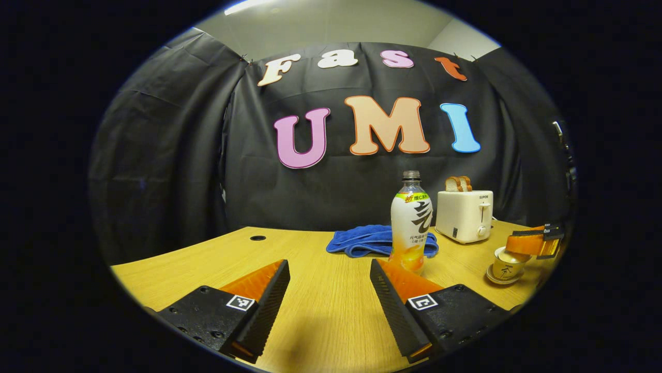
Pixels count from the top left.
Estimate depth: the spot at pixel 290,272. 30.4 centimeters
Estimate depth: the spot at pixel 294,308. 18.1 centimeters
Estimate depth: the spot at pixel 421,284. 8.8 centimeters
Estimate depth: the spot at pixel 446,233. 46.3 centimeters
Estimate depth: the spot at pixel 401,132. 69.1 centimeters
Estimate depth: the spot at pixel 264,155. 80.8 centimeters
